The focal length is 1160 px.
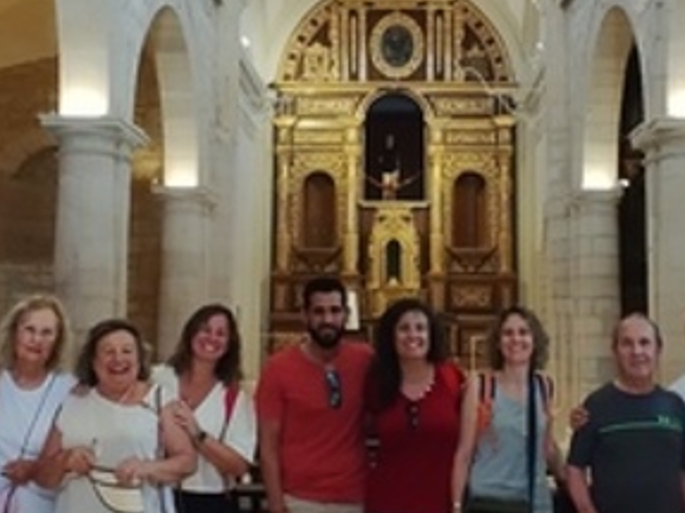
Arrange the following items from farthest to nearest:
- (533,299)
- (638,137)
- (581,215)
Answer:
1. (533,299)
2. (581,215)
3. (638,137)

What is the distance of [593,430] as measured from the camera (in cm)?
376

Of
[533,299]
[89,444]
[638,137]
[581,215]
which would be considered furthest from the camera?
[533,299]

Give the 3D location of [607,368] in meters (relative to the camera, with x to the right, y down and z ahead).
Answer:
(3.41, 1.44, 14.89)

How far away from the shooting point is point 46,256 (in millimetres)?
17686

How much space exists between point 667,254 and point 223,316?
279 inches

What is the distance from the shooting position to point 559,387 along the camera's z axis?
15.9m

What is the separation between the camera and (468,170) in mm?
24874

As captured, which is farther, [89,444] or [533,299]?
[533,299]

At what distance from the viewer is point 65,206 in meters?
10.6

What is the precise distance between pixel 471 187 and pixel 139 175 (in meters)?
8.67

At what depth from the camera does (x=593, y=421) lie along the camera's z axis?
149 inches

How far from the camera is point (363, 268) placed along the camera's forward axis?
24595 mm

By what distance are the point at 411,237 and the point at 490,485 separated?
68.3ft

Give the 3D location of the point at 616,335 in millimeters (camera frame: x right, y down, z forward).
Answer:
(891, 255, 3744)

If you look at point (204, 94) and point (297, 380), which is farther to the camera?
point (204, 94)

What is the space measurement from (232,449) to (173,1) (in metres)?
10.6

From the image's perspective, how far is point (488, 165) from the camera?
2480 centimetres

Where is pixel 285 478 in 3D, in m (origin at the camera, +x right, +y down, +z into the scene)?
(-0.19, 0.73, 3.91)

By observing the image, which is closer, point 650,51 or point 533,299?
point 650,51

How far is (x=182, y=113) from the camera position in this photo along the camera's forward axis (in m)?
15.1

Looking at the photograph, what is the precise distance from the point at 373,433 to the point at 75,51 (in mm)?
7497

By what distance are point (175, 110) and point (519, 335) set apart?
11.7 metres
